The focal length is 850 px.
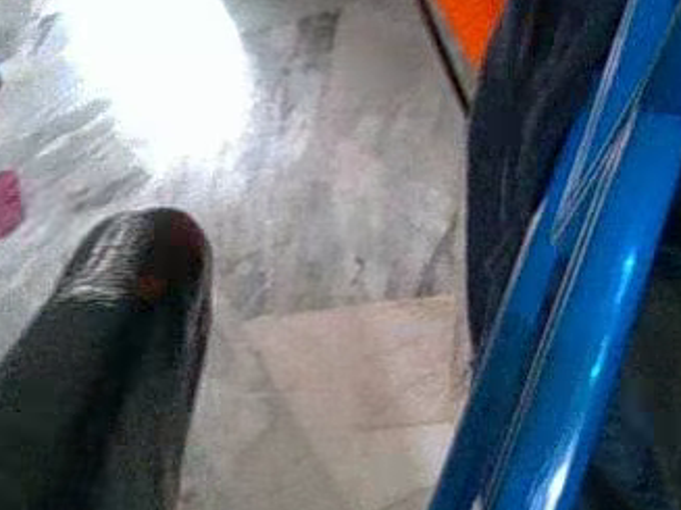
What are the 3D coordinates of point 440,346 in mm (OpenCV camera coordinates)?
(133, 120, 1121)

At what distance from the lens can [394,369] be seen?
1.125 meters

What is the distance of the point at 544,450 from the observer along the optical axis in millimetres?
77

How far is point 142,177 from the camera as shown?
163.9 centimetres

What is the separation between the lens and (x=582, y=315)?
0.262ft

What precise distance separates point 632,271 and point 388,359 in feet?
3.509

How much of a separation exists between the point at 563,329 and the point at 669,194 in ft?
0.055

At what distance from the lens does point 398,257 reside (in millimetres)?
1256

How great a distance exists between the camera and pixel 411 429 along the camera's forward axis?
3.462ft

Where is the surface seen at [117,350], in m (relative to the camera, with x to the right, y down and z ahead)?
(-0.019, 0.008, 0.073)

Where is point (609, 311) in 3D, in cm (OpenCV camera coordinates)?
(2.5, 0.5, 7.9)

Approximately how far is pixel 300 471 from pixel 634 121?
1033 mm

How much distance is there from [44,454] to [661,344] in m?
0.060

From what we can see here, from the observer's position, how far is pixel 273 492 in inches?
42.07

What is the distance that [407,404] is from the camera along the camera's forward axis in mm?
1082

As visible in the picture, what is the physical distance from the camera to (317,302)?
1.252 metres
